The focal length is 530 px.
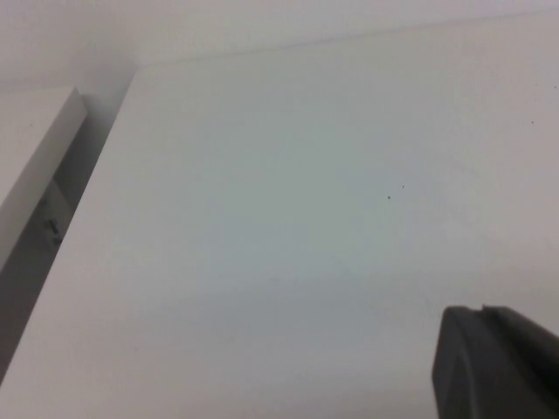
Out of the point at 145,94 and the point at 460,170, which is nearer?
the point at 460,170

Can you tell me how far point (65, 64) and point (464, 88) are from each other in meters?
0.364

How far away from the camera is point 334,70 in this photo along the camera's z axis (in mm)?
450

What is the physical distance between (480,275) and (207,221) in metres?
0.154

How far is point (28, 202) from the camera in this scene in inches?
15.01

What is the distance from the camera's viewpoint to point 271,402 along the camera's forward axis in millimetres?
220

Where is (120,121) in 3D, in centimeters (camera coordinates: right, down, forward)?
(-12.3, -7.6, 42.6)

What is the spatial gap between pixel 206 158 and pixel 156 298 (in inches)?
5.03

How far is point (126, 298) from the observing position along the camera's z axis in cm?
27.6

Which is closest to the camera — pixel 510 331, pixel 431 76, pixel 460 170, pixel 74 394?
pixel 510 331

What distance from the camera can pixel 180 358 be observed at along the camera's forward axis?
0.796 feet

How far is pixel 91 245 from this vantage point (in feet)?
1.024

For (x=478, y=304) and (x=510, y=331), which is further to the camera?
(x=478, y=304)

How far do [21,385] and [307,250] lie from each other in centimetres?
15.1

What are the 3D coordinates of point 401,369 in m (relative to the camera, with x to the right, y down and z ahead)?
(0.054, 0.065, 0.224)

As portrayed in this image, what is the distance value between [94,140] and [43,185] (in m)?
0.170

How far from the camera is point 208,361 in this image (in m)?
0.239

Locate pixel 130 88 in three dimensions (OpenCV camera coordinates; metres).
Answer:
(-0.127, -0.114, 0.472)

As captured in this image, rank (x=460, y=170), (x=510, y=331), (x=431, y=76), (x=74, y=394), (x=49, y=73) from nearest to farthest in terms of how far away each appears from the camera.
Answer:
(x=510, y=331) → (x=74, y=394) → (x=460, y=170) → (x=431, y=76) → (x=49, y=73)

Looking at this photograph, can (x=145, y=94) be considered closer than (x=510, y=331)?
No

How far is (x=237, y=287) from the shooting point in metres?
0.272

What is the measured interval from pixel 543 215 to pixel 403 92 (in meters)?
0.160

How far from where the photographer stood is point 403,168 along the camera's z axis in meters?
0.331
